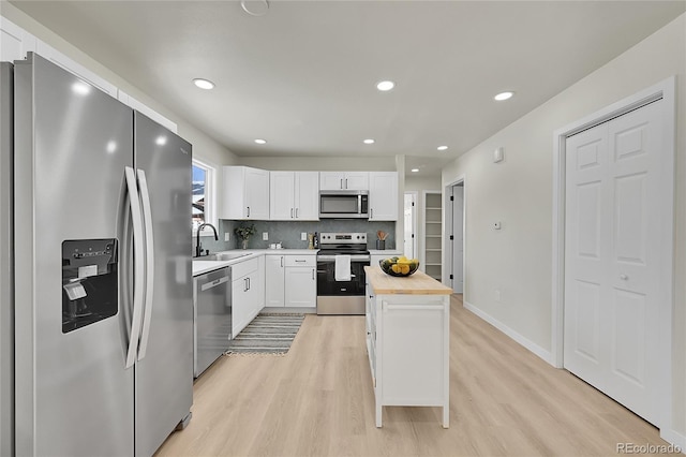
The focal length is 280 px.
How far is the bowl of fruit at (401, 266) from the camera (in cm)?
217.4
